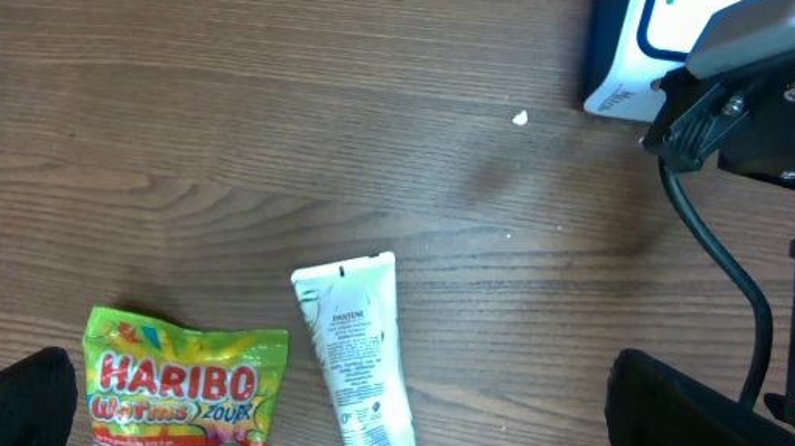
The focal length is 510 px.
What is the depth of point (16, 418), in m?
0.07
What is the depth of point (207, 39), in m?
0.40
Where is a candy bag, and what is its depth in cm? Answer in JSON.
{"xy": [181, 383], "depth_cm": 34.5}
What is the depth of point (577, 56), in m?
0.38
